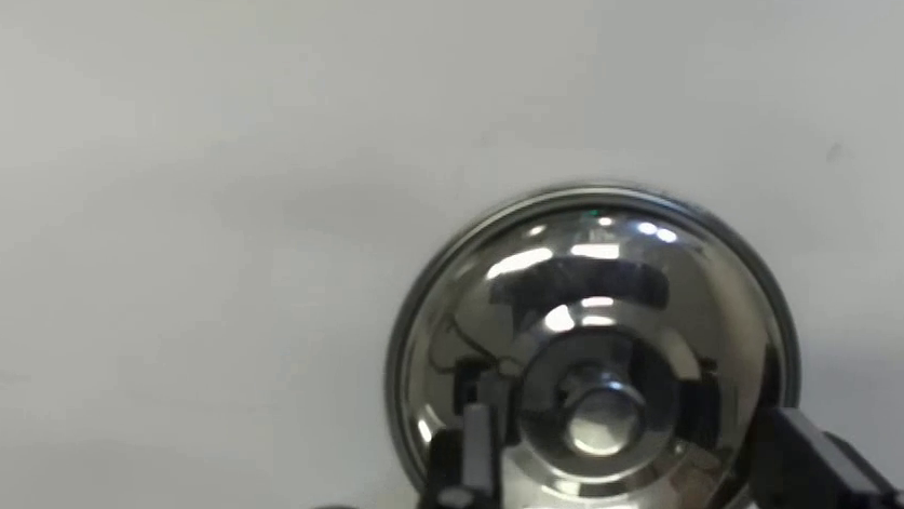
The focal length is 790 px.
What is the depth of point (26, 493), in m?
0.192
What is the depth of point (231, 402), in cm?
18.6
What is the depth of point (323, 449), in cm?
18.8
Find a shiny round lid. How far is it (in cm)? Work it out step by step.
Location: (597, 295)
Edges: (419, 279), (743, 438)
Span in the image = √((743 - 419)² + (438 - 279)²) = 361 px
Real span ≈ 7.9 cm
Depth = focal length · real span / span in the image = 790 · 7.9 / 361 = 17.3 cm
